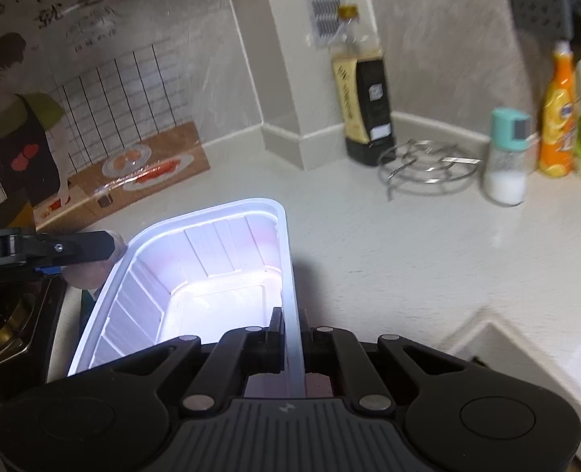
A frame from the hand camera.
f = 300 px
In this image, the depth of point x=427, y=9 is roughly 13.0 in.
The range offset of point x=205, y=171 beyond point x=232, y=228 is 16.6 in.
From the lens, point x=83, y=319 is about 11.8 in away.
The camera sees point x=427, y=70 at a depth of 15.9 in.
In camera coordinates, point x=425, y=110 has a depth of 17.8 in.
